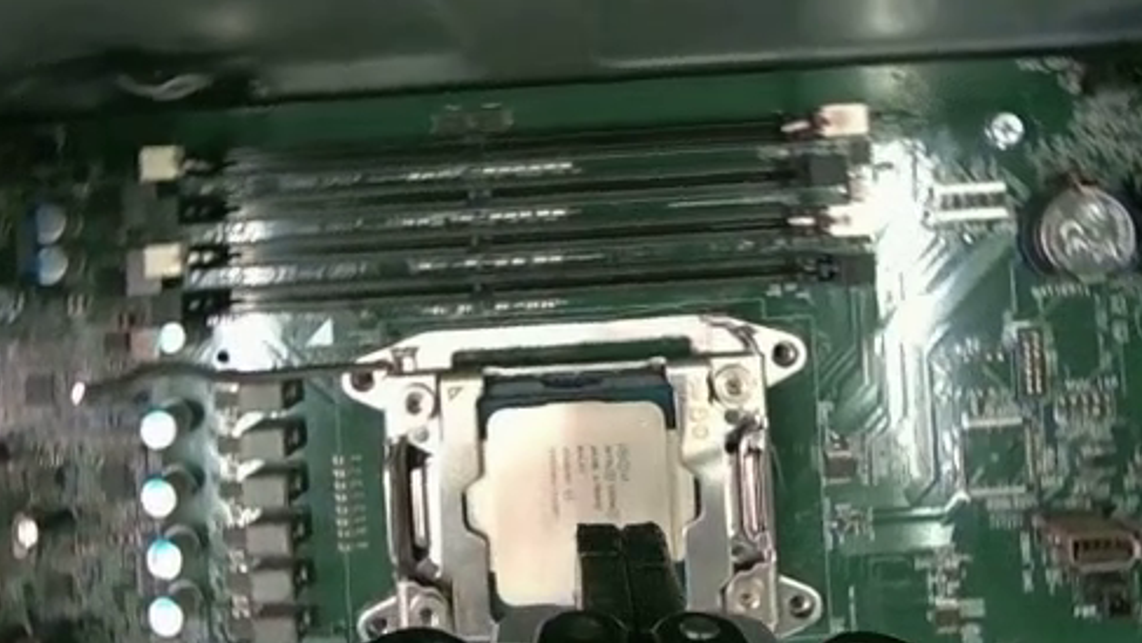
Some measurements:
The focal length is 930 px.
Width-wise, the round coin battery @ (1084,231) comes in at one inch.
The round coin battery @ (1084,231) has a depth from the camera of eight inches.
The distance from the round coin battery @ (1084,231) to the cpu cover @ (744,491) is four inches.
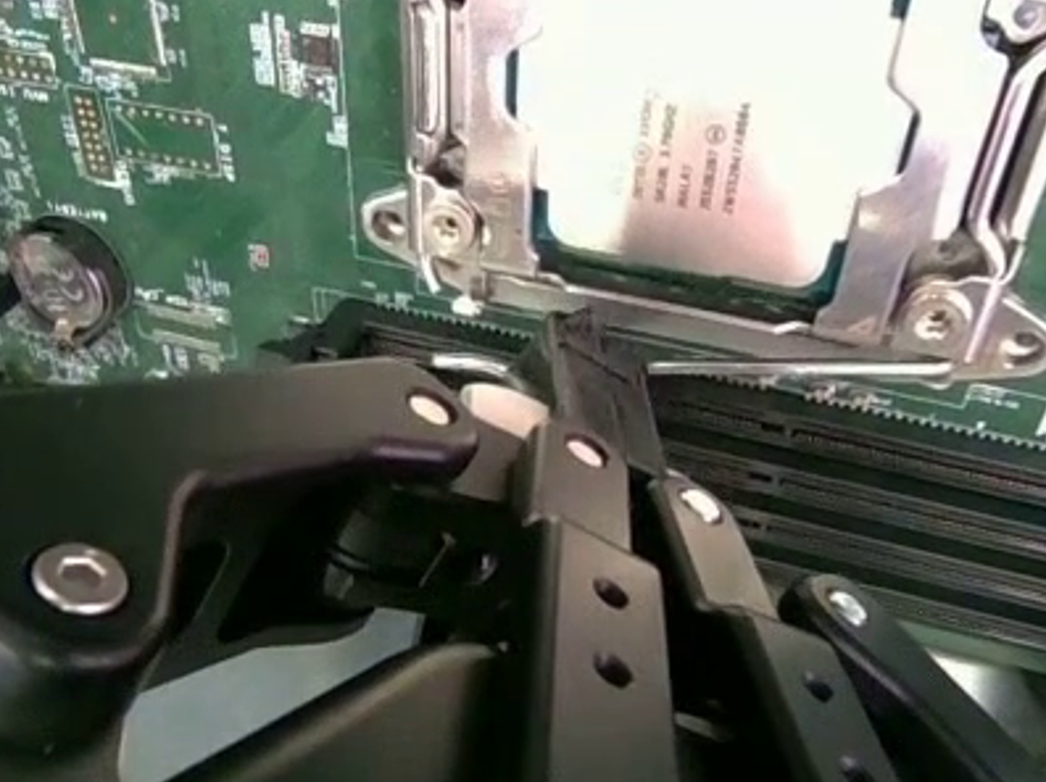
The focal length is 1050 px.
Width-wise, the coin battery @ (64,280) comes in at one inch.
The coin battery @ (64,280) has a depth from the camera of seven inches.
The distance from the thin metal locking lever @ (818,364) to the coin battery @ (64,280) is five inches.
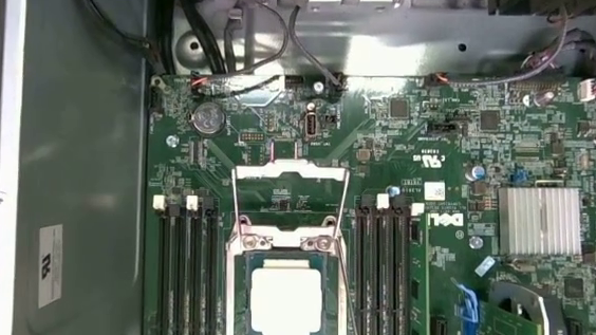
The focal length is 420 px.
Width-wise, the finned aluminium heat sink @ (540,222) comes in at two inches.
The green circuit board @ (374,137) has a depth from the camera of eleven inches.
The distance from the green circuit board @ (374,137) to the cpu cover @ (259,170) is three inches.
